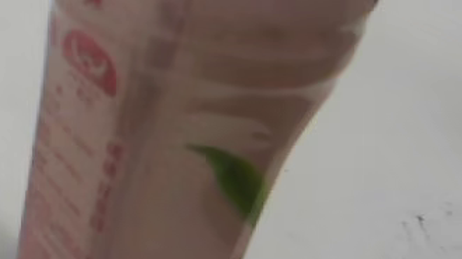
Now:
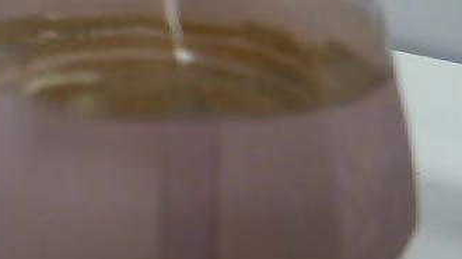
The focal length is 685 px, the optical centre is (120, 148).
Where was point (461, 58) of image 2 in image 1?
out of view
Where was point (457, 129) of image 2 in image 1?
out of view
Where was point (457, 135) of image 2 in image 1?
out of view
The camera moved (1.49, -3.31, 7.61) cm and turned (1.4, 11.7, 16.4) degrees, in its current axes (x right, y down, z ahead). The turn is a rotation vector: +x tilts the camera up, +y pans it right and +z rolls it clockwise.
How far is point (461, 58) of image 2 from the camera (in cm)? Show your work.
Match in image 1: out of view, so can't triangulate
Depth by eye: about 47.4 cm
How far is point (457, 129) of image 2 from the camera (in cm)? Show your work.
Match in image 1: out of view, so can't triangulate
Depth by eye: about 38.3 cm
